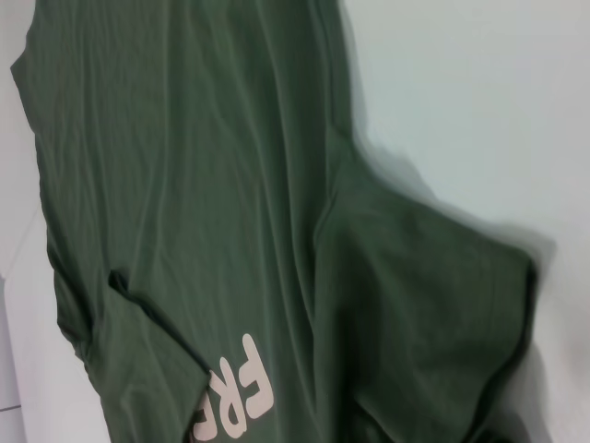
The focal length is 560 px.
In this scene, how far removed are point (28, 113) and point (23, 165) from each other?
9.9 cm

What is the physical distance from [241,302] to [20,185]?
56.4 cm

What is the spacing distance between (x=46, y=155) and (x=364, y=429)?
1.762 ft

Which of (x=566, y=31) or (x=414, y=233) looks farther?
(x=414, y=233)

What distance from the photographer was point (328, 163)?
26.8 cm

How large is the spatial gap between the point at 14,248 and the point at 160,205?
1.698 feet

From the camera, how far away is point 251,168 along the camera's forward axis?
1.094 ft

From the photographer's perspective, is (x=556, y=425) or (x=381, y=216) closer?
(x=556, y=425)

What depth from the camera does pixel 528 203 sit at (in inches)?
7.96

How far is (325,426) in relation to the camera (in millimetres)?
259

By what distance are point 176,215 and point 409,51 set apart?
23.3 centimetres

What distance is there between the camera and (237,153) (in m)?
0.344

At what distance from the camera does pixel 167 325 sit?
1.434ft

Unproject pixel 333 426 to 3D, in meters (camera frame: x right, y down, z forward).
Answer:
(0.015, 0.092, 0.255)

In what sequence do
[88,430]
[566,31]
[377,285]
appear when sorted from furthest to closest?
[88,430], [377,285], [566,31]

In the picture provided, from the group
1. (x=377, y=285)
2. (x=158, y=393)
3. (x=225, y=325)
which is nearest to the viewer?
(x=377, y=285)

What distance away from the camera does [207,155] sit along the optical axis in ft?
1.222

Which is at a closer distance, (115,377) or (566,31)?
(566,31)

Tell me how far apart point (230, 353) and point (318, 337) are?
0.386 feet

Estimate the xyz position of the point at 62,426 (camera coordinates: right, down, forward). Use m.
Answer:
(-0.294, 0.251, 0.697)

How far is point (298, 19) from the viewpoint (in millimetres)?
284

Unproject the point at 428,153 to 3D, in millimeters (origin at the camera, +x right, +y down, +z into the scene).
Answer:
(54, -29, 235)

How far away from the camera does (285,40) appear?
28.6 centimetres
